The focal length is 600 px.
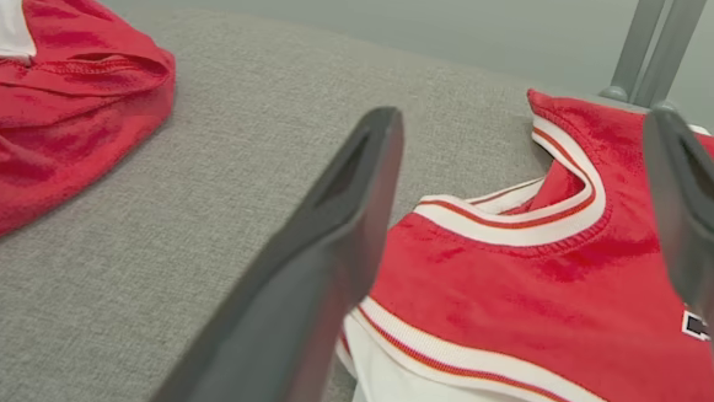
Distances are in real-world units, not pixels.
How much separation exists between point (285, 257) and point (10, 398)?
210 mm

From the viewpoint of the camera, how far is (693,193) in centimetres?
8.0

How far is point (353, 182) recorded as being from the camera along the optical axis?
0.090m

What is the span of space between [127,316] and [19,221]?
73 millimetres

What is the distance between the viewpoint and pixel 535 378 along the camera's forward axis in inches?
8.80

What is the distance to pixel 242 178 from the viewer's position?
0.338m

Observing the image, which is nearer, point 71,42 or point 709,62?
point 71,42

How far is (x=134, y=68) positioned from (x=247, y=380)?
0.306m

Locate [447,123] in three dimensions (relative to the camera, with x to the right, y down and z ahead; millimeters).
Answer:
(58, -50, 392)

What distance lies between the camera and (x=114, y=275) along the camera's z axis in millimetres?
289

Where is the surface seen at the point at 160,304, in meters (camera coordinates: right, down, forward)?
(-0.077, 0.040, 0.279)

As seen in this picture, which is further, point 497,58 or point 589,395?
point 497,58

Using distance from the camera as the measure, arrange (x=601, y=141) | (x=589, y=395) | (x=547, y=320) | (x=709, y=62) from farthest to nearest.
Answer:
(x=709, y=62) → (x=601, y=141) → (x=547, y=320) → (x=589, y=395)

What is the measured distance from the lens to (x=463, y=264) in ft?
0.922

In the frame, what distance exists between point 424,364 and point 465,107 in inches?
8.76

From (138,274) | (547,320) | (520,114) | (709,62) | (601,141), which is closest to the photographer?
(547,320)

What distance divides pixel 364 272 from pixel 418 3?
28.81 inches

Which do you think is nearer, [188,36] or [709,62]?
[188,36]

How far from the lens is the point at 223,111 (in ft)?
1.266

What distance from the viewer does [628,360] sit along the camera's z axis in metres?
0.228

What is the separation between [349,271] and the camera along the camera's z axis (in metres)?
0.084

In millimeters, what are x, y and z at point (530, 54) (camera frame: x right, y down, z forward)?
(225, -192, 762)

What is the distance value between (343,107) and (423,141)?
6.1 cm
